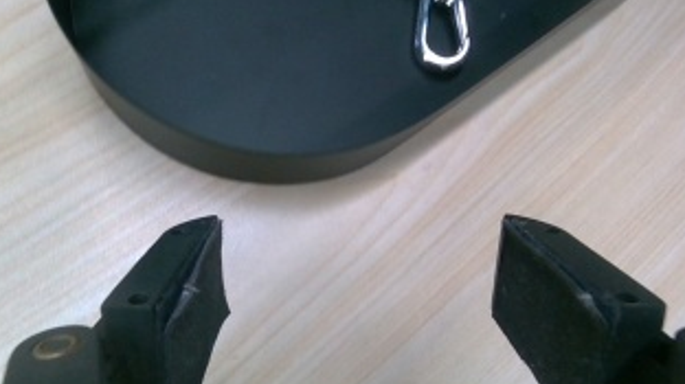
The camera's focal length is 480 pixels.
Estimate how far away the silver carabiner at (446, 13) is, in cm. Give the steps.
Real span ≈ 1.9 cm
Endpoints: (417, 17), (463, 12)
Span in the image = sqrt((463 - 417)^2 + (17 - 12)^2) = 46 px
Depth = focal length * real span / span in the image = 480 * 1.9 / 46 = 19.8 cm
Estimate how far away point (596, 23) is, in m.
0.22
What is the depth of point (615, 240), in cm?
19.1
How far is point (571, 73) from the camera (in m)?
0.21
